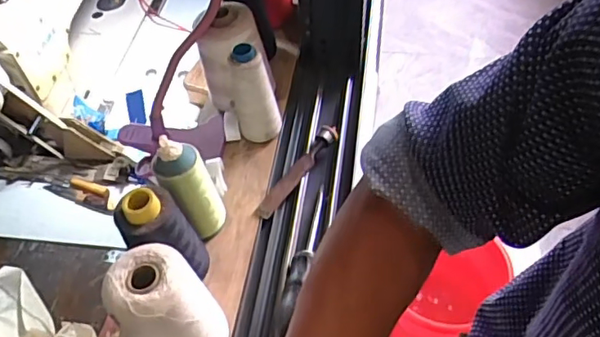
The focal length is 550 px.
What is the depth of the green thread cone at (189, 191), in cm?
49.3
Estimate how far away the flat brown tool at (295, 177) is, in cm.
56.1
